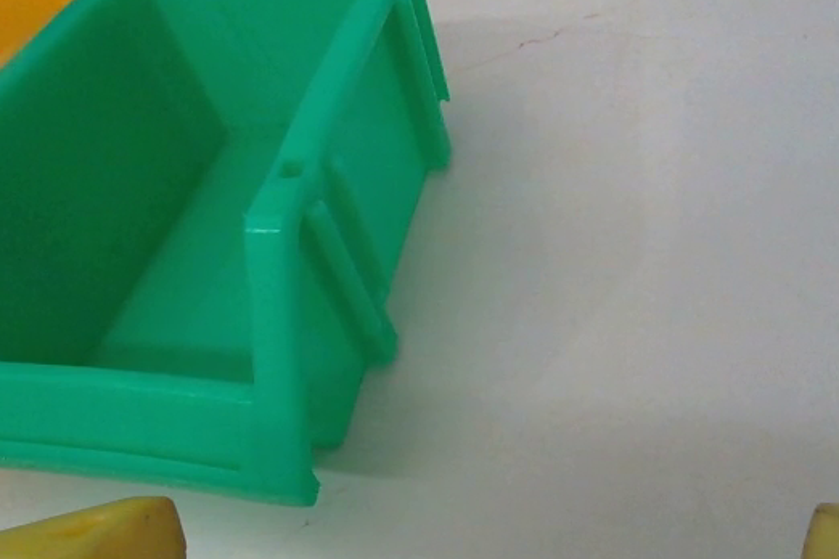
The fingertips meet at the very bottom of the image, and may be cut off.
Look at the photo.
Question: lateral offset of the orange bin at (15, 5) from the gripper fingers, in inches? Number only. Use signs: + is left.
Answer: 8

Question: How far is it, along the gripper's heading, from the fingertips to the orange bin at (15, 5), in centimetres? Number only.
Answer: 21

